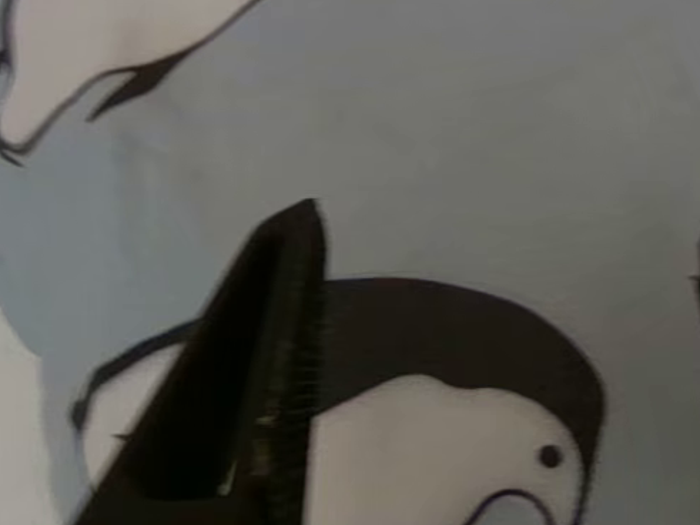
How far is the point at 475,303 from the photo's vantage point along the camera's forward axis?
0.534ft

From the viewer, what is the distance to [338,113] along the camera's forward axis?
188 millimetres

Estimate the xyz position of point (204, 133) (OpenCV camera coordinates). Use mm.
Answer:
(-31, -28, 201)

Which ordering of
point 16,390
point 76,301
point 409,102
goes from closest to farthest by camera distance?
point 409,102 < point 76,301 < point 16,390

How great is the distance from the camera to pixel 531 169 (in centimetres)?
16.5

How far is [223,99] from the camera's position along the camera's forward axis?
0.661 ft

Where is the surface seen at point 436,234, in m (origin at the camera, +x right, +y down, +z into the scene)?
(0.016, -0.005, 0.170)

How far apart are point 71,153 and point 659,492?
0.157m

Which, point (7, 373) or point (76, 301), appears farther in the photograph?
point (7, 373)

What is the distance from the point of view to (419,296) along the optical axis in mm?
168

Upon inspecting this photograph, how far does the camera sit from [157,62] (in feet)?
0.697

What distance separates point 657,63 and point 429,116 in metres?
0.044

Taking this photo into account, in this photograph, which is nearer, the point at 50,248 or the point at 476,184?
the point at 476,184

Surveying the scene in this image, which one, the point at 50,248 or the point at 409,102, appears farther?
the point at 50,248

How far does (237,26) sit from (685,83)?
9.9 cm

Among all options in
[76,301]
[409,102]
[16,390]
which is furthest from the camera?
[16,390]

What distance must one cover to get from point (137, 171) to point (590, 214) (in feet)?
0.335

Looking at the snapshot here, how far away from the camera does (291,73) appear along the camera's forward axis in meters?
0.196

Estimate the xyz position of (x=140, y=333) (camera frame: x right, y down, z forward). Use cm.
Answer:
(-4.4, 1.5, 20.0)

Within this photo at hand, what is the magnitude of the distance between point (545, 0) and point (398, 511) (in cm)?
10.0

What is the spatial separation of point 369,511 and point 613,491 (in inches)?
1.74

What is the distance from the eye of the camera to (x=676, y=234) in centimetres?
15.2

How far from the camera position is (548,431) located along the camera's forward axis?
15.1 centimetres
